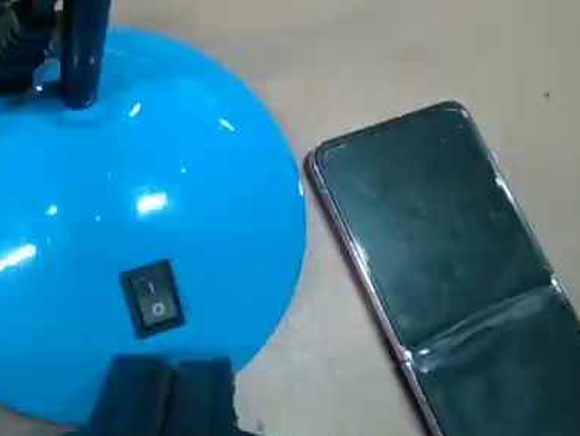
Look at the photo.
> narrower than 3.2 centimetres, the small black switch at (148, 285)? Yes or no?
Yes
